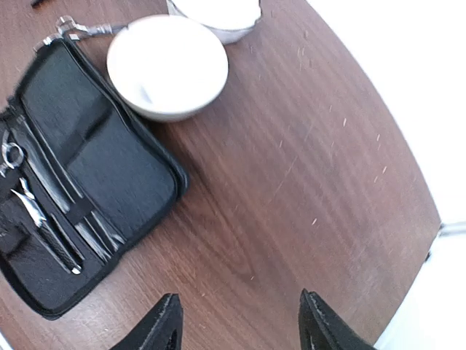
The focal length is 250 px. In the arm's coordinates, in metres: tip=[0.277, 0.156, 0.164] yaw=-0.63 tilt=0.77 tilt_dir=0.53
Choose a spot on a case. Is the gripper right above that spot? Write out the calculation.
Case: at (104, 181)
Where the gripper would land: (184, 269)
Error right in the image ≈ -0.080 m
Error up in the image ≈ 0.078 m
Image right, in the arm's axes = (cos(yaw), sin(yaw)) = (cos(-0.63), sin(-0.63)) = (0.808, -0.589)
Image up, in the arm's axes = (-sin(yaw), cos(yaw)) = (0.589, 0.808)
Move = error right × image right + error up × image up = -0.080 × (0.808, -0.589) + 0.078 × (0.589, 0.808) = (-0.019, 0.110) m
New position = tip + move = (0.277, 0.156) + (-0.019, 0.110) = (0.258, 0.266) m
Length of the move = √((-0.019)² + 0.110²) = 0.112 m
Lined up (within 0.02 m)? 0.112 ≥ 0.02, so no
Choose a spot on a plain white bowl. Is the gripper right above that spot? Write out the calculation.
Plain white bowl: at (228, 34)
Where the gripper would land: (184, 269)
Error right in the image ≈ 0.037 m
Error up in the image ≈ 0.282 m
Image right, in the arm's axes = (cos(yaw), sin(yaw)) = (cos(-0.63), sin(-0.63)) = (0.808, -0.589)
Image up, in the arm's axes = (-sin(yaw), cos(yaw)) = (0.589, 0.808)
Move = error right × image right + error up × image up = 0.037 × (0.808, -0.589) + 0.282 × (0.589, 0.808) = (0.196, 0.206) m
New position = tip + move = (0.277, 0.156) + (0.196, 0.206) = (0.473, 0.362) m
Length of the move = √(0.196² + 0.206²) = 0.284 m
Lined up (within 0.02 m)? 0.284 ≥ 0.02, so no
